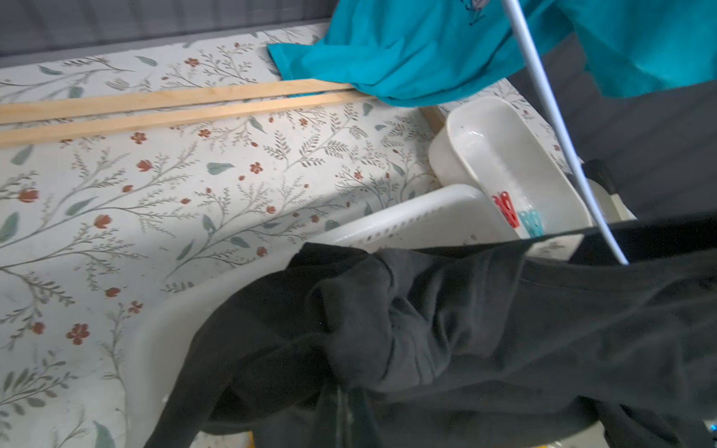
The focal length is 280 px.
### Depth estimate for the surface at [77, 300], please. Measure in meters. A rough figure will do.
About 0.25 meters

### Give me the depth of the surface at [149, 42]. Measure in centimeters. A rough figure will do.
About 39 centimeters

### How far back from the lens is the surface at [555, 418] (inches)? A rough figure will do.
About 8 inches

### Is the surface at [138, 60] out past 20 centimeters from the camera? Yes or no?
Yes

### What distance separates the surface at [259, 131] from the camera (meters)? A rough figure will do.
About 0.39 meters

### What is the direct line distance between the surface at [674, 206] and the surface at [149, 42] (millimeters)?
About 957 millimeters

